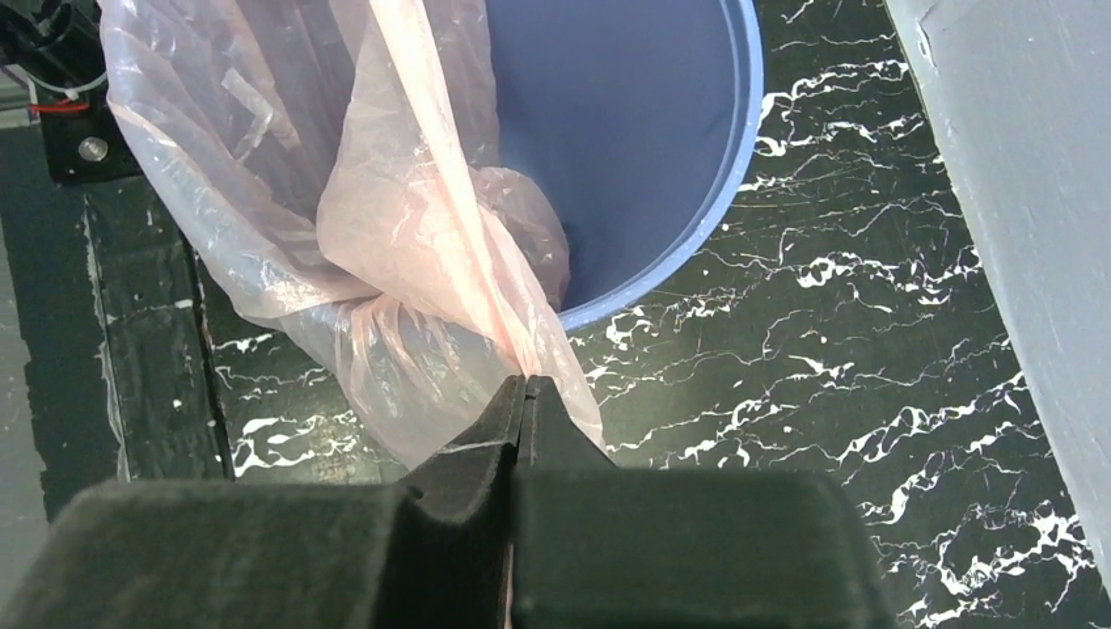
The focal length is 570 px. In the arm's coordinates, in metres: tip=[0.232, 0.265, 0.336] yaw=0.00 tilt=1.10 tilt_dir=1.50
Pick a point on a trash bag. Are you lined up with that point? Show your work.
Trash bag: pixel (307, 112)
Going straight down, the gripper lands at: (486, 428)
Offset right in the image ≈ -0.100 m
Offset up in the image ≈ 0.150 m
Image right, in the arm's axes = (cos(yaw), sin(yaw)) = (cos(0.00), sin(0.00)) = (1.000, 0.000)
Image up, in the arm's axes = (-sin(yaw), cos(yaw)) = (0.000, 1.000)
Move = offset right · image right + offset up · image up = -0.100 · (1.000, 0.000) + 0.150 · (0.000, 1.000) = (-0.100, 0.150) m
Goal = tip + move = (0.232, 0.265) + (-0.100, 0.150) = (0.132, 0.415) m
Length of the move = √((-0.100)² + 0.150²) = 0.180 m
Lined up (within 0.02 m)? 0.180 ≥ 0.02, so no
